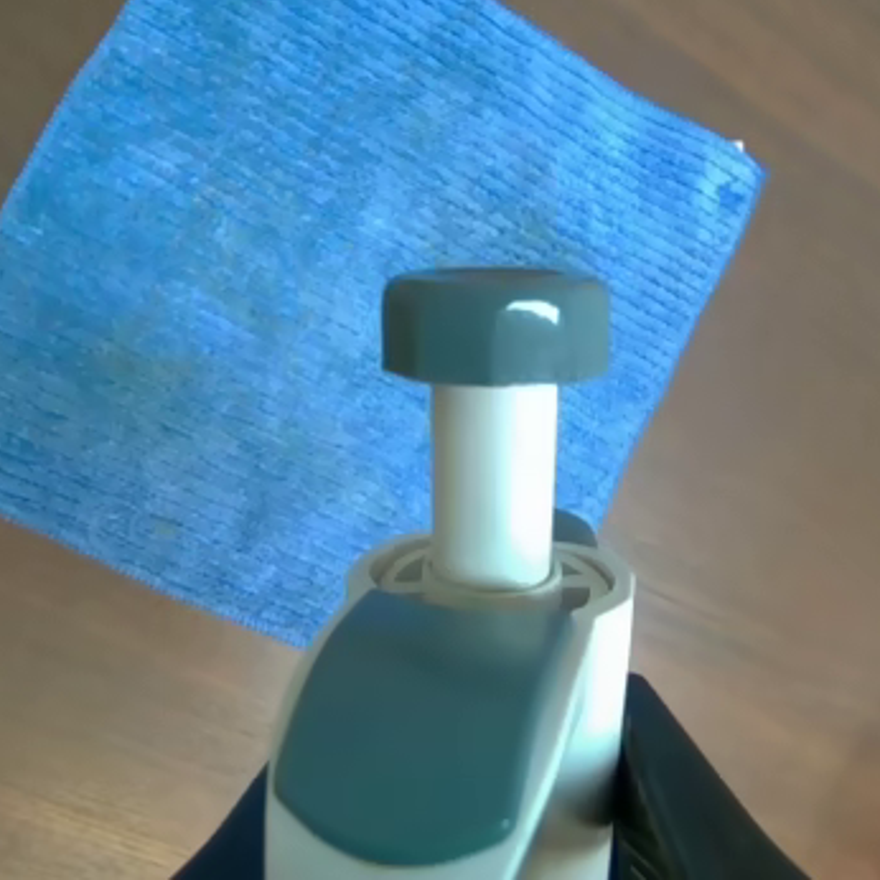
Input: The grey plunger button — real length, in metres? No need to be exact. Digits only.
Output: 0.02
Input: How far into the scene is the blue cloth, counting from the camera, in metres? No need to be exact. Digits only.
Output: 0.37
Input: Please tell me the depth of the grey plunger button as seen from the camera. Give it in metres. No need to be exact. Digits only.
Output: 0.07
